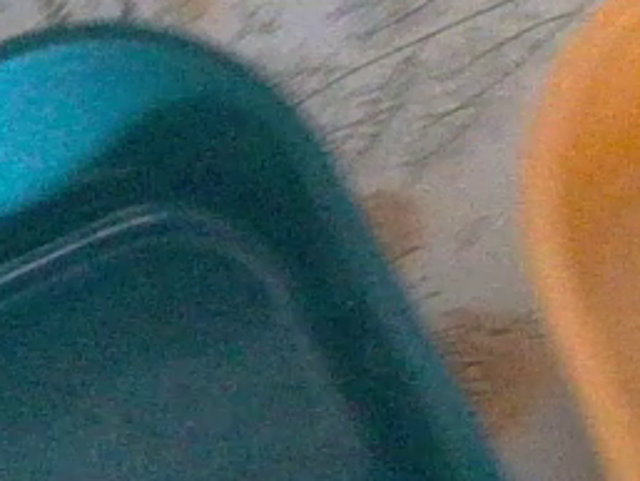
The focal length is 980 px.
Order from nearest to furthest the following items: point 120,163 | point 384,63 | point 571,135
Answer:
point 571,135
point 120,163
point 384,63

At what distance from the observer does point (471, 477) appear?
144 millimetres

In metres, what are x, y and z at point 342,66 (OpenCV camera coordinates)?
(0.005, -0.042, 0.242)

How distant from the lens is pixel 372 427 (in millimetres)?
205

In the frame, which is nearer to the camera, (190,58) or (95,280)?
(190,58)

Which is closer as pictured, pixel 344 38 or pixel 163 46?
pixel 163 46

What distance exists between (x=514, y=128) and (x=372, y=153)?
0.109 ft

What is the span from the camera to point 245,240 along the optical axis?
8.71 inches

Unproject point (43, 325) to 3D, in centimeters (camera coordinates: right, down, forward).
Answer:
(-6.5, 2.0, 22.5)

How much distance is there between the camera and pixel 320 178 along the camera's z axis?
16.3 centimetres

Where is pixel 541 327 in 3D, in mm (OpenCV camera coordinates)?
(48, 19, 216)

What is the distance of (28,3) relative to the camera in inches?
10.16

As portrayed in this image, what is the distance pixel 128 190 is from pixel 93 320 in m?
0.033

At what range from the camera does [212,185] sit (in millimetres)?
212

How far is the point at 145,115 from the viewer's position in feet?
0.633

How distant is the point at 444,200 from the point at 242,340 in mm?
57

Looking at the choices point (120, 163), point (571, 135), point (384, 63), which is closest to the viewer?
point (571, 135)

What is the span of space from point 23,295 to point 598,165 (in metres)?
0.132

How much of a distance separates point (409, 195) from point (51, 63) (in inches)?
3.55

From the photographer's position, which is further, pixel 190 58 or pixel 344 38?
pixel 344 38

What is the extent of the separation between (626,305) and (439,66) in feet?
0.237

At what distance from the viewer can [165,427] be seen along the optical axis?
0.706ft

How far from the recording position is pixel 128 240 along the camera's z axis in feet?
0.737
